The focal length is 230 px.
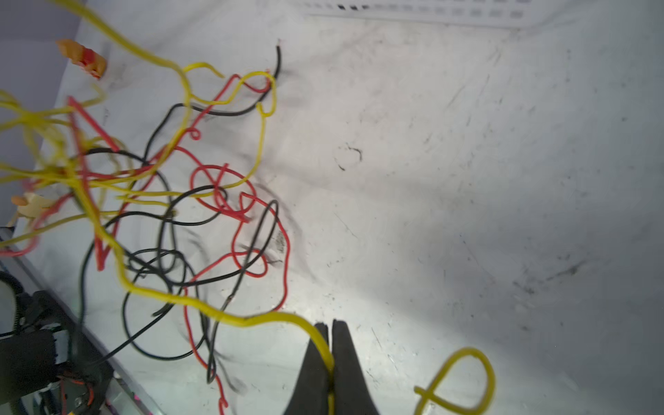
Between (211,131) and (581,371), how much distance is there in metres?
0.320

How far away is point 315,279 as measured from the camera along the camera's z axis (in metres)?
0.181

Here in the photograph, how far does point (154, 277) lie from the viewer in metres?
0.249

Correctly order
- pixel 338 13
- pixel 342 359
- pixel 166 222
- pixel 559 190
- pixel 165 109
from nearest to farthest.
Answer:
pixel 342 359, pixel 559 190, pixel 338 13, pixel 166 222, pixel 165 109

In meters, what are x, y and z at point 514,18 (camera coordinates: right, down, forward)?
(0.112, -0.102, 0.139)

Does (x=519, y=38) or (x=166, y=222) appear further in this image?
(x=166, y=222)

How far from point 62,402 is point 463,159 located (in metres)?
0.455

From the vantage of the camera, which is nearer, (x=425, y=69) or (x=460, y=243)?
(x=460, y=243)

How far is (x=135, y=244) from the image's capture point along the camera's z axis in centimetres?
26.8

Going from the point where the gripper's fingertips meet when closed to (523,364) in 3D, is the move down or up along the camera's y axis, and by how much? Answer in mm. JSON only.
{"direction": "down", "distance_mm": 35}

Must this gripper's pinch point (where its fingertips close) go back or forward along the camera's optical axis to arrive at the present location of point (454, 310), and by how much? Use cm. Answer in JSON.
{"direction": "forward", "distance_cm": 5.0}

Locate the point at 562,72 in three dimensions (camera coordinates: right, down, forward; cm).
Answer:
(14.1, -7.2, 13.9)

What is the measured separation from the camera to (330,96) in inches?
7.74

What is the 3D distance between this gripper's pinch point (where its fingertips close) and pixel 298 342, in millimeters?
102

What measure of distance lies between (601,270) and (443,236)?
2.99 inches

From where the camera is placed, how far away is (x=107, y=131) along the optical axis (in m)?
0.323

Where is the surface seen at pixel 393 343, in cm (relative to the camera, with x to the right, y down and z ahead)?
(4.3, 8.9, 15.5)

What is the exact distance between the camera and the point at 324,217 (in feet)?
0.606

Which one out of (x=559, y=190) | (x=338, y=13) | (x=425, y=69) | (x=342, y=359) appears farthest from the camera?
(x=338, y=13)

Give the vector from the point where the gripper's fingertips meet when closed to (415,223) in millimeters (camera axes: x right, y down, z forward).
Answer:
(61, -36, 65)

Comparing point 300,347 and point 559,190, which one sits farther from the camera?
point 300,347

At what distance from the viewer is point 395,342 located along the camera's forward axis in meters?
0.154

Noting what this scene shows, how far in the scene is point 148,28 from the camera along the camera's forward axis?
0.315 meters

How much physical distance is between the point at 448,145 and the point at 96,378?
0.411 metres

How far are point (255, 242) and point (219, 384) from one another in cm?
11.8

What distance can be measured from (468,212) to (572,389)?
97mm

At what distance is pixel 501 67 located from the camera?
15.2cm
